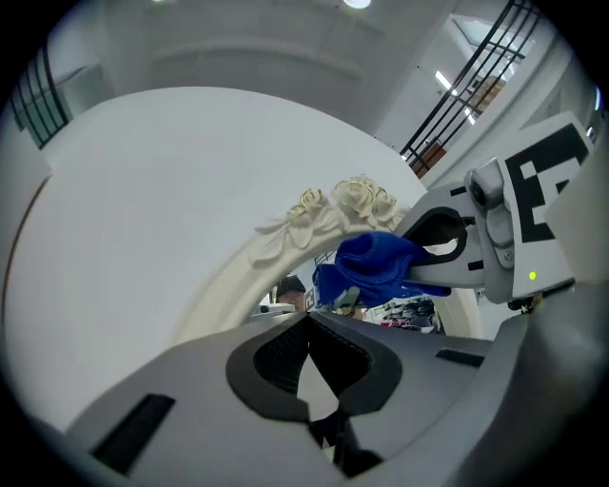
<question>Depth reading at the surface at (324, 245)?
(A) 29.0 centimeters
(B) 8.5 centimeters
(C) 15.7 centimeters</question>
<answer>(C)</answer>
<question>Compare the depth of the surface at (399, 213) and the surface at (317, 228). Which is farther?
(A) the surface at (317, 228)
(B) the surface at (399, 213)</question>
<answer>(B)</answer>
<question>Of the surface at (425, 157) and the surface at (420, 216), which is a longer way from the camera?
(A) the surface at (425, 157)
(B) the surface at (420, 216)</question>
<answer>(A)</answer>
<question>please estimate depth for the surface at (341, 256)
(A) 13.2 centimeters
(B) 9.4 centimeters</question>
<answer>(A)</answer>
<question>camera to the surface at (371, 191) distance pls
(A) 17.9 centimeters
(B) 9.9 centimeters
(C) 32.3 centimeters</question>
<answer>(A)</answer>
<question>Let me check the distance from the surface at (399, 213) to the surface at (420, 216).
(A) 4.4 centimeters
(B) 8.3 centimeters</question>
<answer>(B)</answer>
